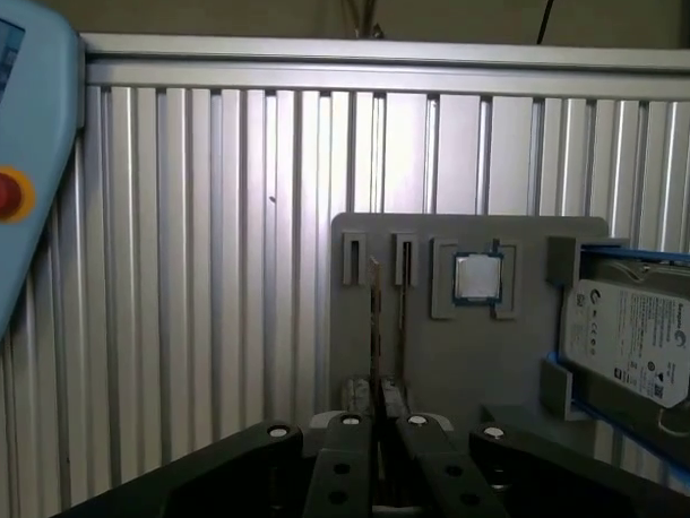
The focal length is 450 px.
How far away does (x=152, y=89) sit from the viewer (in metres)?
0.322

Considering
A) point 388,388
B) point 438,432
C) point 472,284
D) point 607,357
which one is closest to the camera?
point 438,432

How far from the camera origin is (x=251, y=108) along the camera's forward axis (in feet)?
1.067

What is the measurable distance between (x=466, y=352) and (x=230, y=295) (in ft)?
0.598

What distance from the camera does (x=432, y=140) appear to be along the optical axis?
331 millimetres

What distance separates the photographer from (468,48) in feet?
1.062

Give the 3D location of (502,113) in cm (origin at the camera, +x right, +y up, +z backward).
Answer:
(11.6, 10.7, -33.0)

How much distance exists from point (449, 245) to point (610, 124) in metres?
0.154

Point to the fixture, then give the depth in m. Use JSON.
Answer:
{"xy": [522, 363], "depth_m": 0.335}

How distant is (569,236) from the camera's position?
0.301 meters

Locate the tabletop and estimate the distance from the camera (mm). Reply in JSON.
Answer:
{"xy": [205, 273], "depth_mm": 333}

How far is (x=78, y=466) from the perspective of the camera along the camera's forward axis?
34.1 cm

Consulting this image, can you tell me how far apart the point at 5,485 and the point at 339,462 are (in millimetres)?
387

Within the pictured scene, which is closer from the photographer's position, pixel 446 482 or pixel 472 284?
pixel 446 482

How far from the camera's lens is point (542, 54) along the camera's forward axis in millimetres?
325

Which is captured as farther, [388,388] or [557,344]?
[557,344]

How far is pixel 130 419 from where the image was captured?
0.339 m

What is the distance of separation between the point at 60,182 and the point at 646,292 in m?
0.391

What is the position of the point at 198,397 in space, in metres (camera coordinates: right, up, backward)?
(-0.113, -0.107, -0.340)
